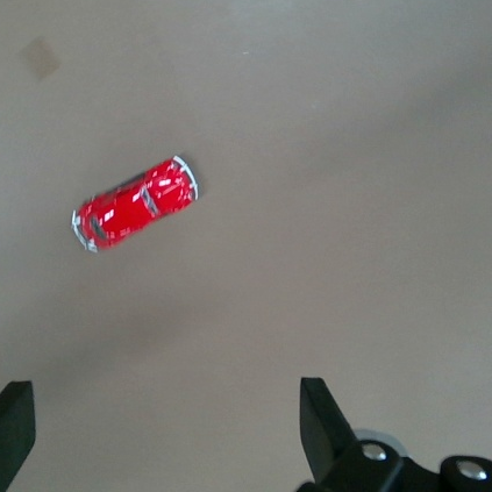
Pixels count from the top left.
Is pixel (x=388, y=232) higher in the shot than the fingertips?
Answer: Yes
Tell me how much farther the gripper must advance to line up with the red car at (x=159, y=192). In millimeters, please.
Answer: Roughly 239 mm
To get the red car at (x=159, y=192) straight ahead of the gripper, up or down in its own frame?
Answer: Up
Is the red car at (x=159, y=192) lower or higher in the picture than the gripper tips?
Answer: Higher
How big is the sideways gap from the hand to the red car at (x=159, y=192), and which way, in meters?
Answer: Left 0.023 m
